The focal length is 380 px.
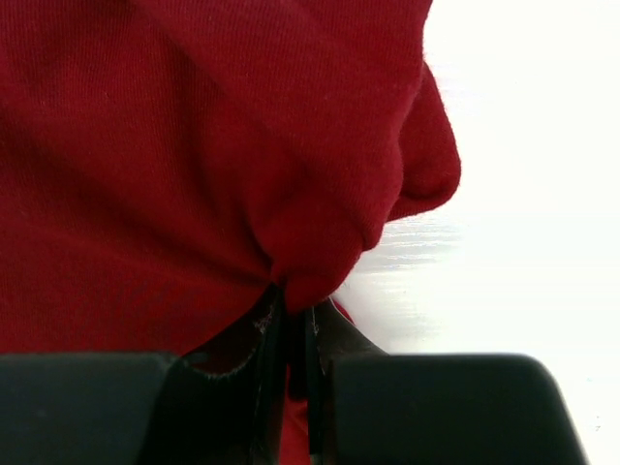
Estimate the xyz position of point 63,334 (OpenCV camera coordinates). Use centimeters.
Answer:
(-9.2, 3.7, 14.1)

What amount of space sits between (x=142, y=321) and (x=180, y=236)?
3.9 centimetres

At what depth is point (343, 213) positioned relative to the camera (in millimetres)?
108

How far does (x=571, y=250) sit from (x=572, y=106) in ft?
0.185

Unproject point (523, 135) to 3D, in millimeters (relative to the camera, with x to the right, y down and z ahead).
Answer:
(68, -32, 121)

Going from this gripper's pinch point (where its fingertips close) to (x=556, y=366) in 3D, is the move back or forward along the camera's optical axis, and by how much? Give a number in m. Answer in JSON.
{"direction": "forward", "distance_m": 0.030}

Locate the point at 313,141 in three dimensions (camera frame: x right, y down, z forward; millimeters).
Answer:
(0, -25, 101)

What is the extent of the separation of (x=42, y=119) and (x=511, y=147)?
144 mm

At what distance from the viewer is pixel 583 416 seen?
199mm

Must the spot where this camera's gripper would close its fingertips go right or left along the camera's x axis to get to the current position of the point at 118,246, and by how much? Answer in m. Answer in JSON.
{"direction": "left", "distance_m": 0.060}

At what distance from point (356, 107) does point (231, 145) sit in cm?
3.8

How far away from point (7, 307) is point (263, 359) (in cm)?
11.4

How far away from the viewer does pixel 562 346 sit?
6.74 inches

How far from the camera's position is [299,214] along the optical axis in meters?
0.113

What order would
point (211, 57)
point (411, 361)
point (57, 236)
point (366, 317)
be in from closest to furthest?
point (411, 361), point (211, 57), point (57, 236), point (366, 317)

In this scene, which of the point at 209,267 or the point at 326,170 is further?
the point at 209,267

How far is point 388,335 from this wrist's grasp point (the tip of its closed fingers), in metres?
0.051

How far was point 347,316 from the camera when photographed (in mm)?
163

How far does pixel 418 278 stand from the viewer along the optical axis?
0.153 m

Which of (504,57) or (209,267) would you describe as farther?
(209,267)

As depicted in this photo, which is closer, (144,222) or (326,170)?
(326,170)

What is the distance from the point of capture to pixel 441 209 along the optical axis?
136 millimetres

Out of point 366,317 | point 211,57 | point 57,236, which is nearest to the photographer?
point 211,57

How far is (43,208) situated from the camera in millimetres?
120

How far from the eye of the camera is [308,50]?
0.095 m

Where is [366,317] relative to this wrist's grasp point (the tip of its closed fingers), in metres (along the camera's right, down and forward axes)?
(0.029, 0.016, 0.015)

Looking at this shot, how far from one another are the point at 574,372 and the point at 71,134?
0.229m
